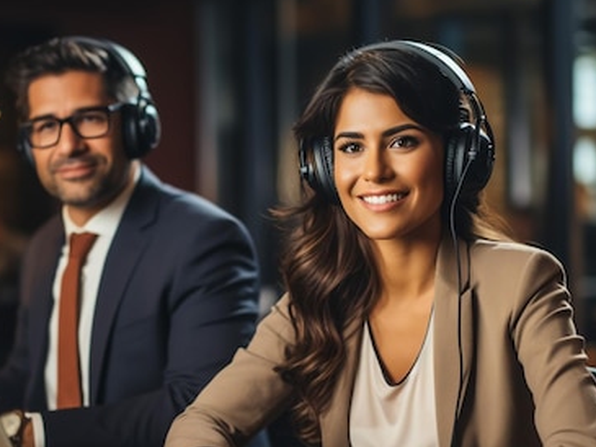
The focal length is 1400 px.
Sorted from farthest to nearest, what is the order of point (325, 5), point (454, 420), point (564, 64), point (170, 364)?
point (325, 5) > point (564, 64) > point (170, 364) > point (454, 420)

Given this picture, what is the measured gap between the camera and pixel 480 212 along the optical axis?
91.9 inches

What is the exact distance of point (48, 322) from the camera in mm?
3022

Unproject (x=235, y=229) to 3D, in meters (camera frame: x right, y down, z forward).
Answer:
(-0.13, 0.01, 2.93)

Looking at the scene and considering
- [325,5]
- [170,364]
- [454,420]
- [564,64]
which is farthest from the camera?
[325,5]

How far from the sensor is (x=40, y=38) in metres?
7.59

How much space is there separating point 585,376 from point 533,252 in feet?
0.78

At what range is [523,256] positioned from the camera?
2159 millimetres

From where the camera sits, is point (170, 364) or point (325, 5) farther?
point (325, 5)

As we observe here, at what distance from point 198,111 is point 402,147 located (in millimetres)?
5832

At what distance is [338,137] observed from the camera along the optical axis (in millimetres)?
2249

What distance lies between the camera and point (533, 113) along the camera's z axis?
31.4ft

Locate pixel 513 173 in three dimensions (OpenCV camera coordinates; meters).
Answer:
(1.45, -0.33, 9.40)

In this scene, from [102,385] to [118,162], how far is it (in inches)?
18.9

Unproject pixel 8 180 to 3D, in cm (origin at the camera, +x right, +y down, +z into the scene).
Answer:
(-165, -25, 797)

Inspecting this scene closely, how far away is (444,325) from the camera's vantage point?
2166 millimetres

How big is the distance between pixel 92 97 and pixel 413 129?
99 cm

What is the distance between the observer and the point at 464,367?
2.15m

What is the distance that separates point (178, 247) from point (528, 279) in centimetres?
96

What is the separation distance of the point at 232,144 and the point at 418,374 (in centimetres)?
572

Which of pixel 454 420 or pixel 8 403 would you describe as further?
pixel 8 403

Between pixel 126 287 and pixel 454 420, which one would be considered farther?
pixel 126 287

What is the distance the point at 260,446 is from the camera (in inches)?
112
